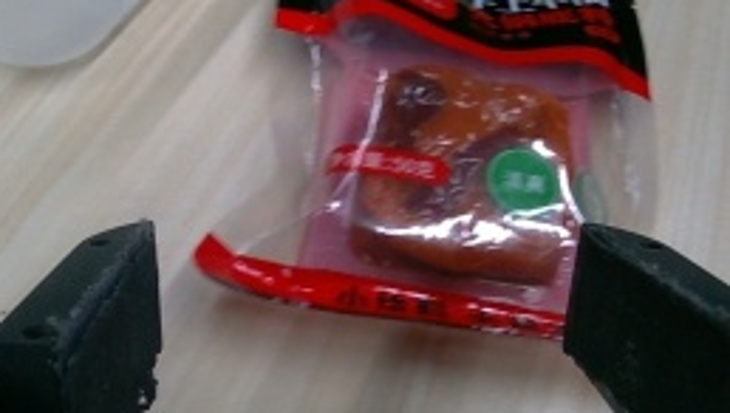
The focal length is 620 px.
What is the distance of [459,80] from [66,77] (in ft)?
0.371

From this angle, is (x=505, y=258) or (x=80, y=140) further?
(x=80, y=140)

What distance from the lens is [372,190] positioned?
144mm

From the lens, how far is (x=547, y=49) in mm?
184

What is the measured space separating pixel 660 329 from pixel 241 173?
0.371ft

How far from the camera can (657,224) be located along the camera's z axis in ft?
0.577

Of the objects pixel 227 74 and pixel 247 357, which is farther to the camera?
pixel 227 74

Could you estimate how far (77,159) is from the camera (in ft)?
0.528

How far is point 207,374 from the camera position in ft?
0.449

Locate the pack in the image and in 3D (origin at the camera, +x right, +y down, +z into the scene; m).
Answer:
[462, 151], at (0.023, -0.013, 0.151)

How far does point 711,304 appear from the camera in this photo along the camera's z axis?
0.254ft

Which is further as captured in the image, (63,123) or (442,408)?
(63,123)

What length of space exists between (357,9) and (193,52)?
52 millimetres

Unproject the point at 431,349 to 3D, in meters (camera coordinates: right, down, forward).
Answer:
(0.015, 0.034, 0.148)

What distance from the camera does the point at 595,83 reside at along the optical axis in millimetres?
181

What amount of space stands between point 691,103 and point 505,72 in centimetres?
6.9

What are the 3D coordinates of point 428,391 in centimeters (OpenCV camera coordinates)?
(1.4, 4.3, 14.2)

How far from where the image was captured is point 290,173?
0.168 metres
